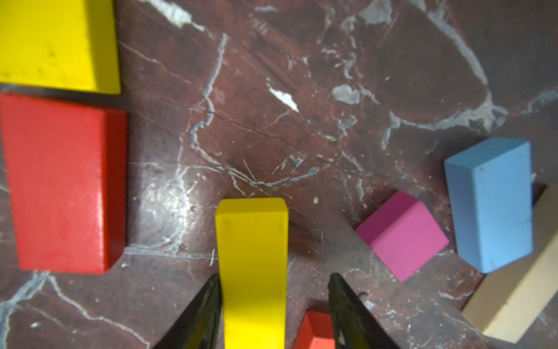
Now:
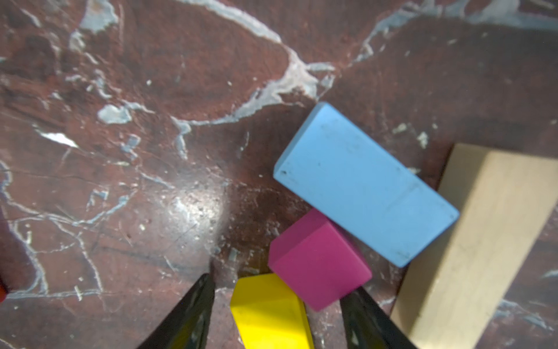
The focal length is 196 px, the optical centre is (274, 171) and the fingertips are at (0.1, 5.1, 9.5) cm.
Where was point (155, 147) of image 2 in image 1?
[365, 131]
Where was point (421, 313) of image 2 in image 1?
[495, 318]
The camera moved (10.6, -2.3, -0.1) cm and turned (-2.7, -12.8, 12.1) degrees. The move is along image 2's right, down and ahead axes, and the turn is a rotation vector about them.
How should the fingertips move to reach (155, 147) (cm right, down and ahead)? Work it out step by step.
Match in image 1: (365, 131)
Lens distortion: small
Corrected for the turn = (365, 131) rotated by (2.7, 12.8, -12.1) degrees = (413, 89)
Parallax in x = 413 - 155 = 258 px
Pixels from centre = 413 - 274 = 139 px
Depth = (focal length * move right - pixels from centre * move ahead) / parallax = (196 * 10.6 - 139 * (-0.1)) / 258 = (2077.6 - (-13.9)) / 258 = 2091.5 / 258 = 8.1 cm
Right of the camera = (x - centre x) * depth / focal length = (155 - 274) * 8.1 / 196 = -4.9 cm
Down from the camera = (y - centre y) * depth / focal length = (147 - 171) * 8.1 / 196 = -1.0 cm
Offset = (right, down, depth) - fingertips = (-4.9, -1.0, 8.1) - (0.1, 5.1, 9.5) = (-5.0, -6.1, -1.4) cm
Is that point where the fingertips would close? no
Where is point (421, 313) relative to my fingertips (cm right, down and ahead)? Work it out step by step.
Match in image 1: (495, 318)
Lens distortion: small
Corrected for the turn = (495, 318) rotated by (2.7, 12.8, -12.1) degrees = (659, 286)
Parallax in x = 659 - 421 = 238 px
Pixels from centre = 659 - 274 = 385 px
Depth = (focal length * move right - pixels from centre * move ahead) / parallax = (196 * 10.6 - 385 * (-0.1)) / 238 = (2077.6 - (-38.5)) / 238 = 2116.1 / 238 = 8.9 cm
Right of the camera ≈ 6.7 cm
Down from the camera ≈ 6.0 cm
Offset = (right, down, depth) - fingertips = (6.7, 6.0, 8.9) - (0.1, 5.1, 9.5) = (6.6, 0.9, -0.6) cm
Is that point where the fingertips would close? no
